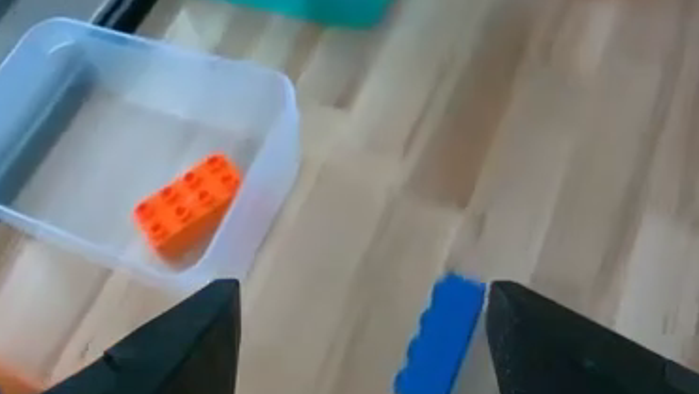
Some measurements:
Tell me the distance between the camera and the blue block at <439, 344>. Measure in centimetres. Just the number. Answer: 28.2
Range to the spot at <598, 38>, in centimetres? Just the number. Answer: 39.5
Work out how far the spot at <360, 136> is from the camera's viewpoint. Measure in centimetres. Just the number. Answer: 38.2
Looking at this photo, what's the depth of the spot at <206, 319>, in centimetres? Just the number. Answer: 8.5
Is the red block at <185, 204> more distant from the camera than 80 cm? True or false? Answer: false
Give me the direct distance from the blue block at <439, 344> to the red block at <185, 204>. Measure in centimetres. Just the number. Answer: 16.3
